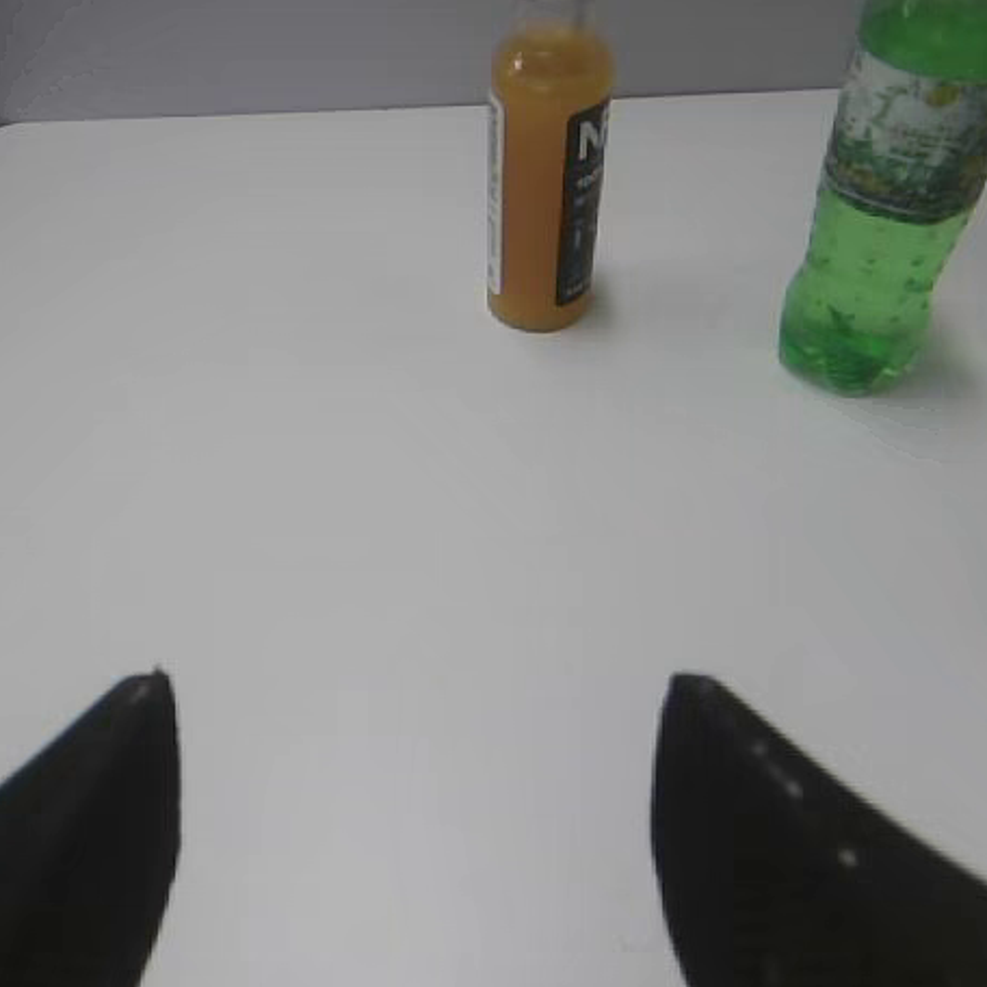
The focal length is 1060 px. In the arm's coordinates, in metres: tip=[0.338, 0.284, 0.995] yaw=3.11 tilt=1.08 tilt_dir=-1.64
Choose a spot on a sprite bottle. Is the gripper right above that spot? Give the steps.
Sprite bottle: pixel (946, 48)
Going straight down, the gripper lands: below the image
Gap right in the image ~ 0.177 m
Gap up in the image ~ 0.277 m
Image right, in the arm's axes = (cos(yaw), sin(yaw)) = (cos(3.11), sin(3.11)) = (-1.000, 0.032)
Image up, in the arm's axes = (-sin(yaw), cos(yaw)) = (-0.032, -1.000)
Move = gap right * image right + gap up * image up = 0.177 * (-1.000, 0.032) + 0.277 * (-0.032, -1.000) = (-0.186, -0.271) m
Target = tip + move = (0.338, 0.284) + (-0.186, -0.271) = (0.152, 0.013) m
Length of the move = sqrt((-0.186)**2 + (-0.271)**2) = 0.329 m
Lined up (within 0.02 m)? 0.329 >= 0.02, so no
